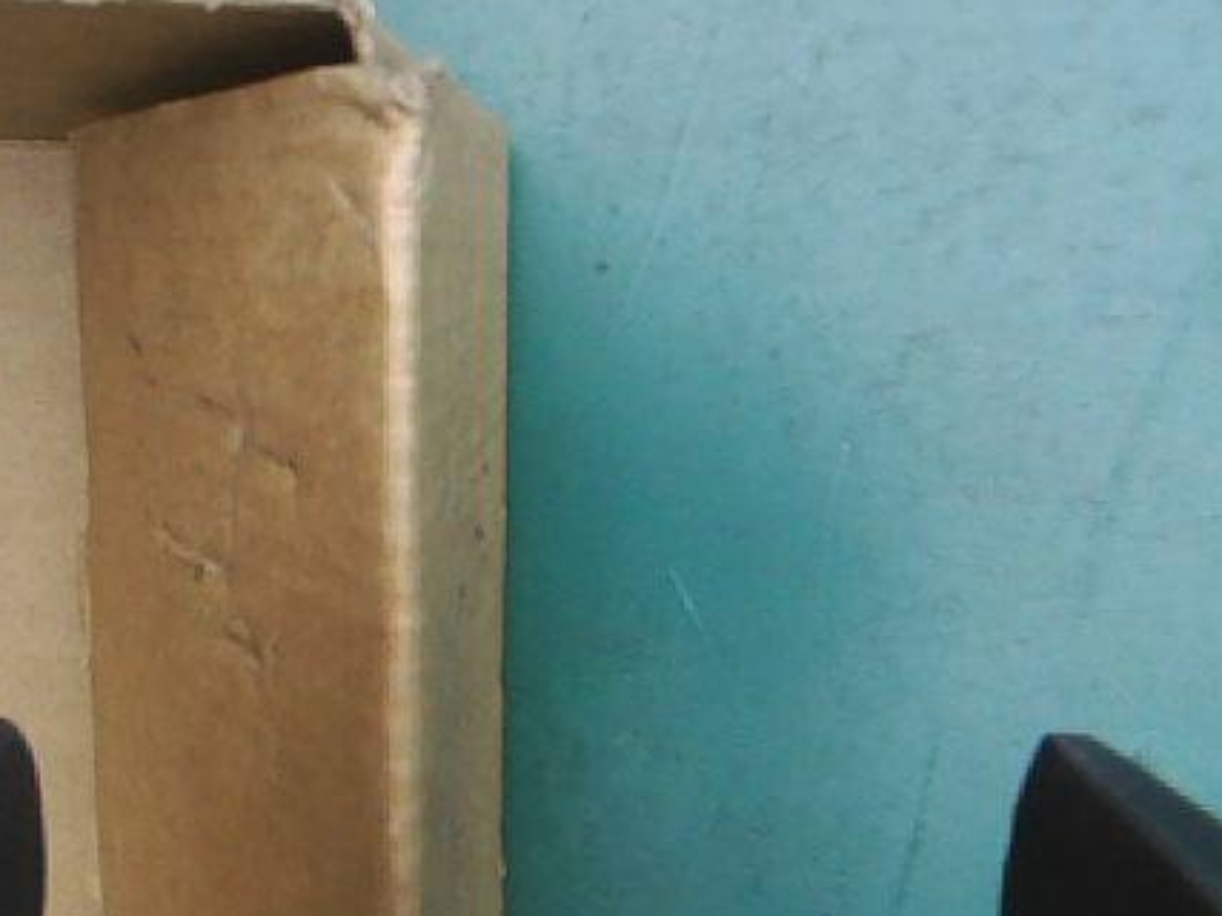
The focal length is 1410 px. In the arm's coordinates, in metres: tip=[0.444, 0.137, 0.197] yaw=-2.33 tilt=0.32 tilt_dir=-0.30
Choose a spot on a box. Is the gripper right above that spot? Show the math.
Box: pixel (52, 322)
Where the gripper would land: (615, 598)
Gap right in the picture ≈ -0.093 m
Gap up in the picture ≈ 0.044 m
Picture right, in the arm's axes = (cos(yaw), sin(yaw)) = (cos(-2.33), sin(-2.33)) = (-0.688, -0.725)
Picture up, in the arm's axes = (-sin(yaw), cos(yaw)) = (0.725, -0.688)
Move = gap right * picture right + gap up * picture up = -0.093 * (-0.688, -0.725) + 0.044 * (0.725, -0.688) = (0.096, 0.037) m
New position = tip + move = (0.444, 0.137) + (0.096, 0.037) = (0.540, 0.174) m
Length of the move = sqrt(0.096^2 + 0.037^2) = 0.103 m
Lined up (within 0.02 m)? 0.103 >= 0.02, so no
